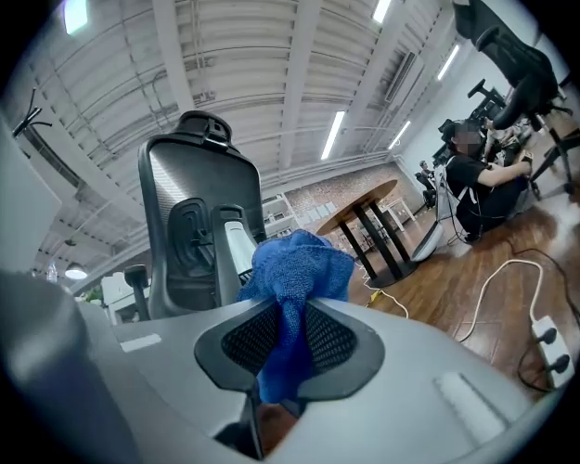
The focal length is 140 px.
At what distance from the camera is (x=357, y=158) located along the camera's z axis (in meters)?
4.12

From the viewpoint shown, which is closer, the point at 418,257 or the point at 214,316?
the point at 214,316

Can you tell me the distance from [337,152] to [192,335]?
4531 mm

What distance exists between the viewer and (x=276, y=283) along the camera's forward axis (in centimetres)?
10.3

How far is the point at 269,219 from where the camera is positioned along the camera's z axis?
2893 mm

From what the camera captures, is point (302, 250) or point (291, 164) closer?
point (302, 250)

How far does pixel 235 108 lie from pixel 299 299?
9.138 ft

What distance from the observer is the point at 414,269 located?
35.58 inches

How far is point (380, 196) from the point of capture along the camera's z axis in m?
1.28

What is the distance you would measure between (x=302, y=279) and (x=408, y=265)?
57.17 inches

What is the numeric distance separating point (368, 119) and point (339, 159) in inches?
58.16

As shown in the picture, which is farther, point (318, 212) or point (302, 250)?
point (318, 212)

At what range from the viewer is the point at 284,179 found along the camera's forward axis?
3557mm

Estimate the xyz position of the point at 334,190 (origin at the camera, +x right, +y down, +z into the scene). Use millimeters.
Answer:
(1348, -1245, 4009)

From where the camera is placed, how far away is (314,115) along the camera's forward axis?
8.068 ft

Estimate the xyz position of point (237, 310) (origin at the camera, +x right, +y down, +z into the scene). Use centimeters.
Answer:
(-3.2, 4.8, 7.6)

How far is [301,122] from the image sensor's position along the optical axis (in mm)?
2499

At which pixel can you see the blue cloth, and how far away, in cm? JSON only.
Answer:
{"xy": [294, 271], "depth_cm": 10.5}
